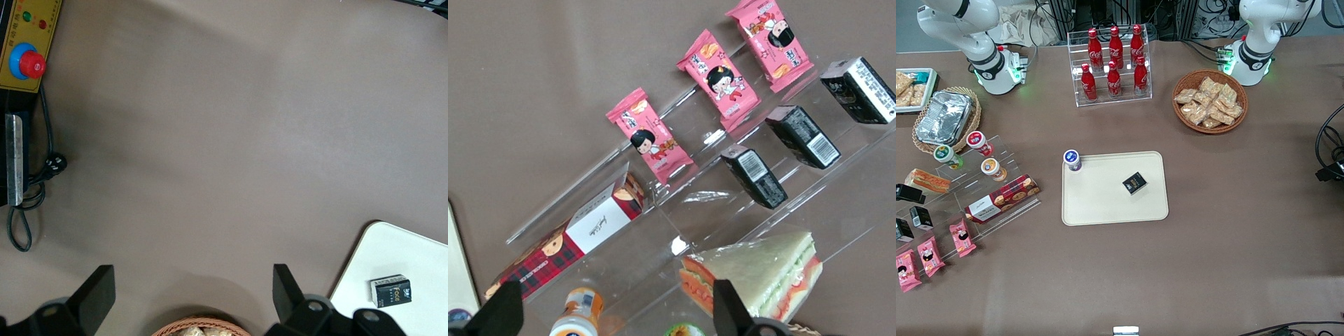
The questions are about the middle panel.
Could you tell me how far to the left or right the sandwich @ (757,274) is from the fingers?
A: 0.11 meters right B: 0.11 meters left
A
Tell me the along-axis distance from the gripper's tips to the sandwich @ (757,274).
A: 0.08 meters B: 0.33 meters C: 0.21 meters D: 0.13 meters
D
